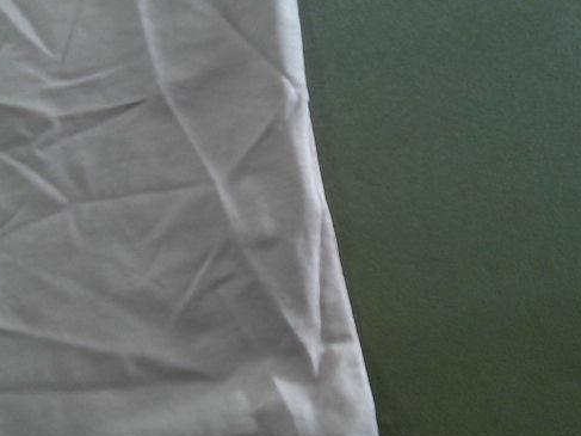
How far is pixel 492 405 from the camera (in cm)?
14.9

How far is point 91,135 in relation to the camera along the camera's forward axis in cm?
16.1

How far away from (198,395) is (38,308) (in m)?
0.051

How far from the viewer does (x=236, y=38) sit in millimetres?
166

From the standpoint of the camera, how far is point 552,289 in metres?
0.154

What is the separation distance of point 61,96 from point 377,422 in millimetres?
130

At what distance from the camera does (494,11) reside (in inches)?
6.60

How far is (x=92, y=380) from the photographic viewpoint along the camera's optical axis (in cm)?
14.8

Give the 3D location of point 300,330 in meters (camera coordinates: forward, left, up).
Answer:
(0.151, -0.003, -0.031)

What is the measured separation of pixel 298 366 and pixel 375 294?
0.029 metres

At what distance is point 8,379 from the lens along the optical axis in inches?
5.82

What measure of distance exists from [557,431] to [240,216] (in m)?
0.104

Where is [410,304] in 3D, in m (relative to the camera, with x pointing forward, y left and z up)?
(0.153, -0.033, -0.024)

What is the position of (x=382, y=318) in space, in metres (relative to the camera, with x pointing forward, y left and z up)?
(0.152, -0.025, -0.028)

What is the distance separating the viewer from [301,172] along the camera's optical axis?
0.159m

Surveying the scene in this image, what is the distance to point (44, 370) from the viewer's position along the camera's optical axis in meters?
0.148

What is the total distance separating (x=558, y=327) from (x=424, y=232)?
4.4cm
